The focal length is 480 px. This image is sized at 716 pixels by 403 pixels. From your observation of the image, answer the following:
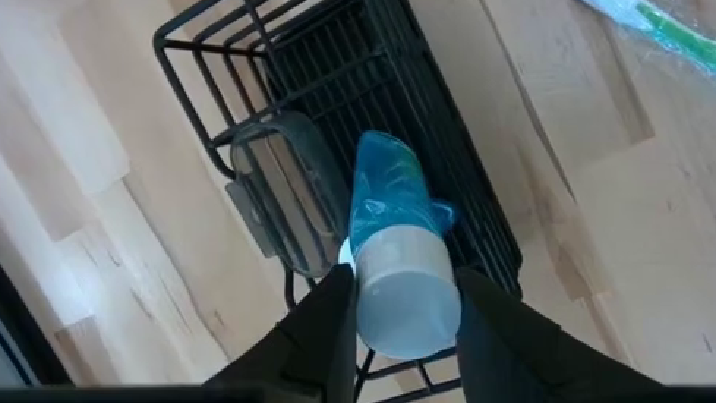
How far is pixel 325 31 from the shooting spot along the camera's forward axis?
25.4 cm

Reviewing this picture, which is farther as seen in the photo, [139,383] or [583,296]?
[139,383]

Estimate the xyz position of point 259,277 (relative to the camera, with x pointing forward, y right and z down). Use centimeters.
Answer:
(30.1, -6.2, 4.8)

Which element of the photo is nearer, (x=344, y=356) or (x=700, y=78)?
(x=344, y=356)

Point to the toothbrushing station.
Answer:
(394, 90)

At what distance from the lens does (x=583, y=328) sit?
25.2 centimetres

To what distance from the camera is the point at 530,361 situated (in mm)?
65

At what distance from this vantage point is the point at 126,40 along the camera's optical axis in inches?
11.77

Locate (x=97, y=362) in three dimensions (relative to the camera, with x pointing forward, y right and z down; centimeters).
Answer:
(34.6, -19.1, 11.8)

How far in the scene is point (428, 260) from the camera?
9.8 cm

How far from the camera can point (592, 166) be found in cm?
23.9

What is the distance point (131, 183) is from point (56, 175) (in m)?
0.064

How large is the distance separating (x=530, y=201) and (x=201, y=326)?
22.4 cm

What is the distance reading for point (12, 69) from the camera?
0.328 meters

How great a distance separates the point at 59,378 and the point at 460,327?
0.374 meters

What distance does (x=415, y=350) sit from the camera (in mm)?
97

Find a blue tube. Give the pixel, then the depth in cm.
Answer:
[397, 254], 9.9 cm

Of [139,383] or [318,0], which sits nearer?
[318,0]

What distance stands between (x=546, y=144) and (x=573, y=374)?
0.663 feet
